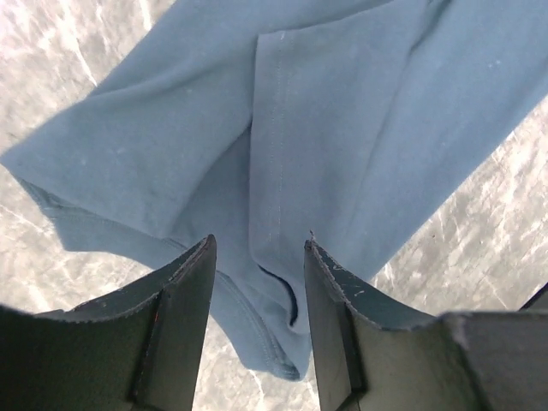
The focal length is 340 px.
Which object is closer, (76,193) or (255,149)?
(76,193)

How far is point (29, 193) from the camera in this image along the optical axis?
0.20 m

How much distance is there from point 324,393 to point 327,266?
0.04 meters

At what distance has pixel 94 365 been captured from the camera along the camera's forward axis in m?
0.06

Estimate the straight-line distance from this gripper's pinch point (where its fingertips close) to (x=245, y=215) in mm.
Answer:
87

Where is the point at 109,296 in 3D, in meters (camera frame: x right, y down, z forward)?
(-0.041, 0.022, 0.084)

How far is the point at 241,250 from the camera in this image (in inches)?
9.28

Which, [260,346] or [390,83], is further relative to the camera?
[260,346]

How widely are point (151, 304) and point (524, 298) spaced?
33.7 cm

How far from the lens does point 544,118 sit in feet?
0.85

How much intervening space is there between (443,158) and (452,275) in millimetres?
100

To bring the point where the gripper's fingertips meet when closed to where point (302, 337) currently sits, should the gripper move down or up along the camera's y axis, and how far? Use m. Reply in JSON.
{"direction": "down", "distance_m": 0.081}

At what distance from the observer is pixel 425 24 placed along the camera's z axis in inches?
8.80

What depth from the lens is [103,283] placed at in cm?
23.2

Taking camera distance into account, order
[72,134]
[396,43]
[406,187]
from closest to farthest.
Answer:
[72,134] < [396,43] < [406,187]

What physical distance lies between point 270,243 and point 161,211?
7.4 centimetres

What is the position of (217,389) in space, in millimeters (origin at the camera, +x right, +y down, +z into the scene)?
(-44, 145, 265)

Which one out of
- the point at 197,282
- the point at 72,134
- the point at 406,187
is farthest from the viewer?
the point at 406,187

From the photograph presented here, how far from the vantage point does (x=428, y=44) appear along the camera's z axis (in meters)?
0.23

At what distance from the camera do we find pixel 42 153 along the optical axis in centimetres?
18.2

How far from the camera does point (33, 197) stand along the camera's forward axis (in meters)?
0.20

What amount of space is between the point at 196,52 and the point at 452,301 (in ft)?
0.90

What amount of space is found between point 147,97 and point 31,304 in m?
0.16

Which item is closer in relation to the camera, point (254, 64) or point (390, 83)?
point (254, 64)

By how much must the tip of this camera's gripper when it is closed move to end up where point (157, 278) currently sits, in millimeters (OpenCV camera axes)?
(-28, 3, -52)

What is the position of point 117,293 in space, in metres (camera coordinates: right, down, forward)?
(-0.040, 0.022, 0.087)

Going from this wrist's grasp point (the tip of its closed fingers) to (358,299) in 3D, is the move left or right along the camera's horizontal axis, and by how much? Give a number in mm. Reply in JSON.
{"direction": "right", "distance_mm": 27}
